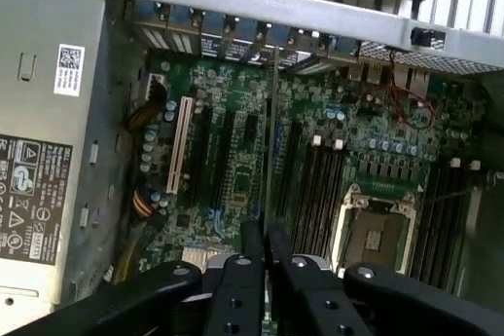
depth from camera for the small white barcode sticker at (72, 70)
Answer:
19.7 cm.
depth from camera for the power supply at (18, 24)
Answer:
19.3 cm.
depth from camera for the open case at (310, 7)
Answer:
20.2 cm.
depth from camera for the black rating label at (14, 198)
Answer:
19.7 cm.
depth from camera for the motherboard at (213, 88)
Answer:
35.3 cm.
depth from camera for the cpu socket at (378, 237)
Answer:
37.0 cm.
